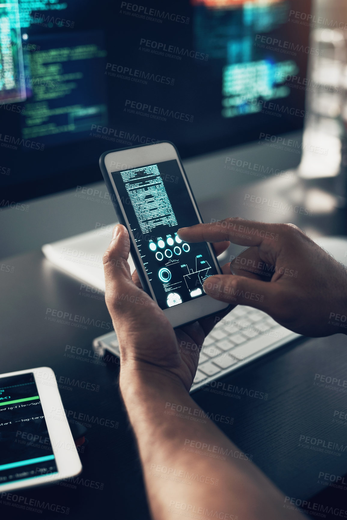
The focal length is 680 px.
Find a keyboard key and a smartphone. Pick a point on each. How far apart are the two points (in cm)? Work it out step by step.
Keyboard key: at (258, 344), depth ≈ 56.4 cm
Smartphone: at (157, 229), depth ≈ 56.1 cm
Offset across the image ≈ 12.7 cm
Depth offset = 56.4 - 56.1 = 0.3 cm
Total distance = √(offset across the image² + depth offset²) = √(12.7² + 0.3²) = 12.7 cm
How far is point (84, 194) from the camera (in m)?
0.671
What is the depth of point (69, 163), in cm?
64.3
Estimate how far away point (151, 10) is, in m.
0.643
